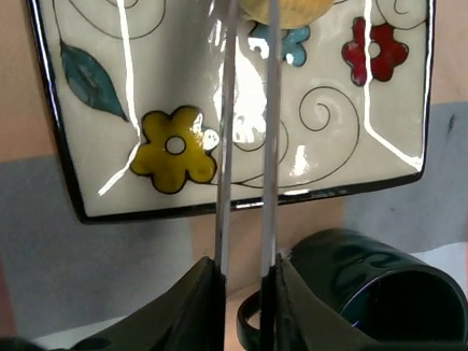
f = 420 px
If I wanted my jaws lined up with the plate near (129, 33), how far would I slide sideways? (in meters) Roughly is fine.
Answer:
0.06 to the left
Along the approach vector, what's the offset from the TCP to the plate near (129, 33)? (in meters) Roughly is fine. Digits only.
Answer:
0.13
